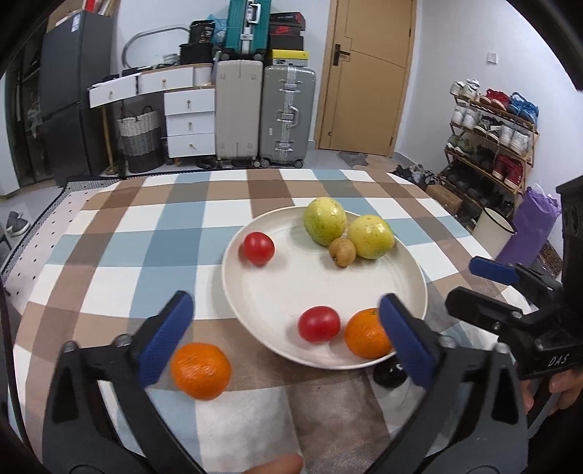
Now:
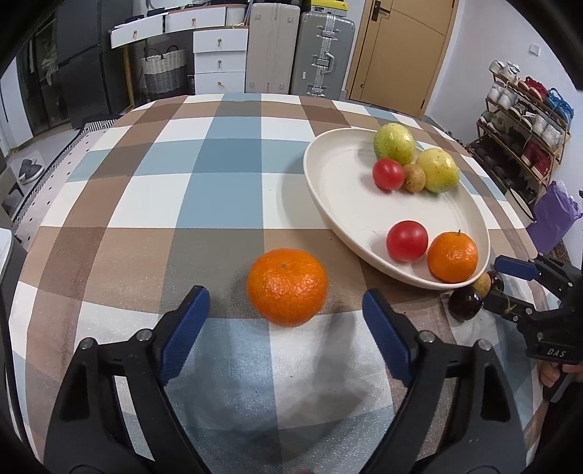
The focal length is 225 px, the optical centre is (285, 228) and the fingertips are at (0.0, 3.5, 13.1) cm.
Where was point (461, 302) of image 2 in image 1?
[386, 372]
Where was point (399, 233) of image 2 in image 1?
[309, 319]
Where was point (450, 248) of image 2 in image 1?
[361, 329]
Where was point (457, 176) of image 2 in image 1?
[391, 239]
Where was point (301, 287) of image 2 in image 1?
[203, 375]
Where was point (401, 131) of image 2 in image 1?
[327, 206]
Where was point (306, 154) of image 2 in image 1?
[228, 248]
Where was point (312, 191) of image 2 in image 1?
[224, 290]
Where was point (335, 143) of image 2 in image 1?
[266, 226]
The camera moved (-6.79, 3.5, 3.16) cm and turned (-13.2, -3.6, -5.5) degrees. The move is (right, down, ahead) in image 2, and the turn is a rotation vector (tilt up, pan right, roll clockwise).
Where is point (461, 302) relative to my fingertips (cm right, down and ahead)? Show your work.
Same point in image 1: (386, 372)
Lens distortion: too large to triangulate
Depth: about 14.2 cm
Right of the camera: about 15.2 cm
Down from the camera: about 6.4 cm
Offset = (right, down, depth) - fingertips = (15.2, 6.4, 14.2) - (0.0, 3.5, 13.1) = (15.2, 2.9, 1.1) cm
Between the fingers? no
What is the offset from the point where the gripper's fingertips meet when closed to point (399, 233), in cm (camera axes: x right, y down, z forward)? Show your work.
Same point in image 1: (309, 319)
Lens distortion: too large to triangulate
Depth: about 16.6 cm
Right of the camera: about 9.3 cm
Down from the camera: about 0.4 cm
Offset = (right, down, depth) - fingertips = (9.3, 0.4, 16.6) - (0.0, 3.5, 13.1) = (9.3, -3.1, 3.5) cm
Between the fingers? no
